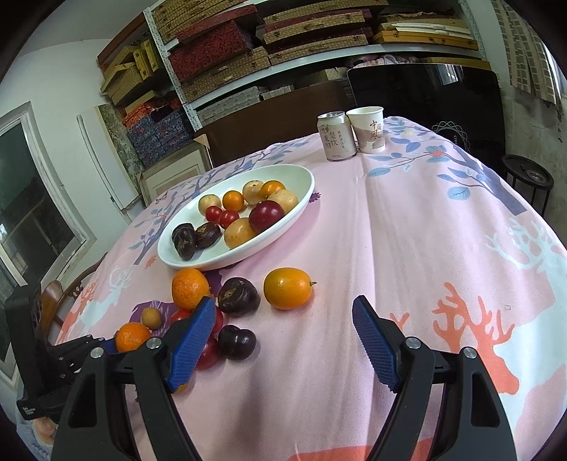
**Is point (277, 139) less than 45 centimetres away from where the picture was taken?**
No

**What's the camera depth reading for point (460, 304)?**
12.0 centimetres

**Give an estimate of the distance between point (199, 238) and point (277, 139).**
98.9 centimetres

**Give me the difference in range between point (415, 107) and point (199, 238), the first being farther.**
50.4 centimetres

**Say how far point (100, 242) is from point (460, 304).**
159.7 centimetres

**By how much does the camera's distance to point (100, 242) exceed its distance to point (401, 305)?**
88.5 centimetres

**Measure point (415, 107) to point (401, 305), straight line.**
111.3 centimetres

